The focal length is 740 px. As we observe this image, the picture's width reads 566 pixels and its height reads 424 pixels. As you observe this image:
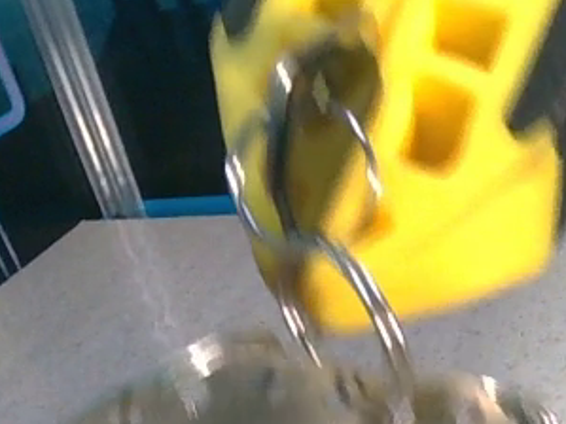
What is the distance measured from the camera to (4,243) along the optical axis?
0.797m

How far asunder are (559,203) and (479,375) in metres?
0.389

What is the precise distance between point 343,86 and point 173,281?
0.614 m

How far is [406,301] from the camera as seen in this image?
0.101m

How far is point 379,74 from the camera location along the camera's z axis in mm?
95

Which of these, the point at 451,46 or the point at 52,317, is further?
the point at 52,317

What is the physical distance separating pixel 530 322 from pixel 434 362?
0.243 feet

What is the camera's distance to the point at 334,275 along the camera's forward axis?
0.311 ft

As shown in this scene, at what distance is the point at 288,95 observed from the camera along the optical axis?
9.5cm

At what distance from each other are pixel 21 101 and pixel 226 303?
1.208 feet

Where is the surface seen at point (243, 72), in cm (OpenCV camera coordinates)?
(-0.5, -1.9, 10.4)

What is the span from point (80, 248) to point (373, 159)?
2.525ft

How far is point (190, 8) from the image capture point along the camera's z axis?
79.3 centimetres

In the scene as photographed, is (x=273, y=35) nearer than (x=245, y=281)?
Yes

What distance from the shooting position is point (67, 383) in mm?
580

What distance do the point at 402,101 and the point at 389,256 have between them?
0.020 m

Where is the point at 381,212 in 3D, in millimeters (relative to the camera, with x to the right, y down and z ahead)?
(12, 0, 93)

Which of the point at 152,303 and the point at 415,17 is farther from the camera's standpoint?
the point at 152,303

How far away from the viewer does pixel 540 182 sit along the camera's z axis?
0.089 meters

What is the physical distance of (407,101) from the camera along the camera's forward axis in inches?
3.73

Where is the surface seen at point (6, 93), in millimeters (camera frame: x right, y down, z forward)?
(-298, -126, 810)
